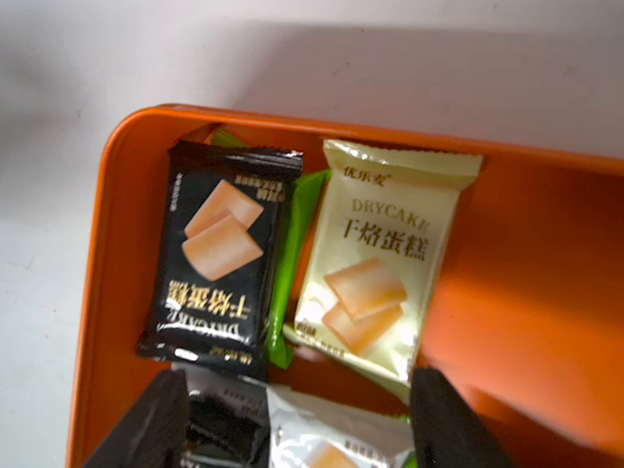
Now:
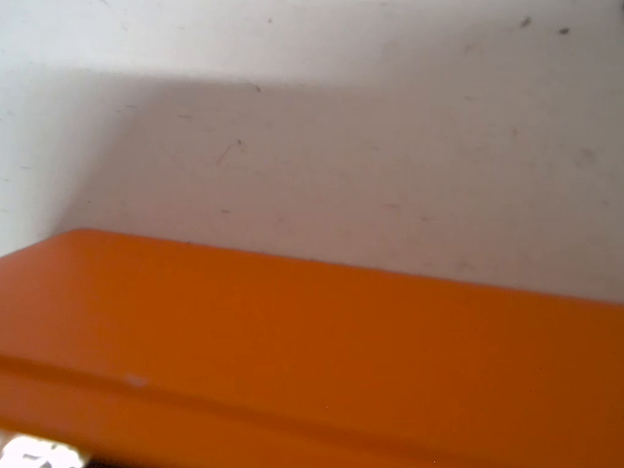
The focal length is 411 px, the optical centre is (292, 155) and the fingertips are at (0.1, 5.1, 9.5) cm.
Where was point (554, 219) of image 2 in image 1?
[549, 110]
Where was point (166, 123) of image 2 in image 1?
[302, 51]
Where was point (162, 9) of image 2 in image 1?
out of view
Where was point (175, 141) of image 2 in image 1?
[307, 63]
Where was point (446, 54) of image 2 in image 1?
[482, 8]
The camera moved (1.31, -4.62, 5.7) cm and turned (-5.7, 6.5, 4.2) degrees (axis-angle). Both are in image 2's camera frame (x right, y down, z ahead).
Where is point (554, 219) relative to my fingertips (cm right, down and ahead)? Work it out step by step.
Match in image 1: (549, 110)
Lens distortion: small
With the camera's turn undone = (549, 110) rotated by (5.7, -6.5, -4.2) degrees = (487, 56)
Parallax in y = 56 - 219 = -163 px
Pixels from centre = 56 - 155 = -99 px
Depth = (focal length × move down - pixels from centre × move ahead) / parallax = (411 × (-4.62) - (-99) × 5.7) / (-163) = (-1898.82 - (-564.3)) / (-163) = -1334.52 / (-163) = 8.2 cm
Right of the camera = (x - centre x) × depth / focal length = (554 - 292) × 8.2 / 411 = 5.2 cm
Down from the camera = (y - centre y) × depth / focal length = (219 - 155) × 8.2 / 411 = 1.3 cm
Offset = (right, down, depth) - fingertips = (5.2, 1.3, 8.2) - (0.1, 5.1, 9.5) = (5.1, -3.8, -1.3) cm
Between the fingers? no
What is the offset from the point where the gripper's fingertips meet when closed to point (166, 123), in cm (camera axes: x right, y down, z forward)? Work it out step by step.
Match in image 1: (302, 51)
Lens distortion: small
With the camera's turn undone = (302, 51) rotated by (5.7, -6.5, -4.2) degrees = (245, 7)
Parallax in y = 7 - 123 = -116 px
Pixels from centre = 7 - 155 = -148 px
Depth = (focal length × move down - pixels from centre × move ahead) / parallax = (411 × (-4.62) - (-148) × 5.7) / (-116) = (-1898.82 - (-843.6)) / (-116) = -1055.22 / (-116) = 9.1 cm
Right of the camera = (x - centre x) × depth / focal length = (166 - 292) × 9.1 / 411 = -2.8 cm
Down from the camera = (y - centre y) × depth / focal length = (123 - 155) × 9.1 / 411 = -0.7 cm
Offset = (right, down, depth) - fingertips = (-2.8, -0.7, 9.1) - (0.1, 5.1, 9.5) = (-2.9, -5.8, -0.4) cm
Between the fingers? no
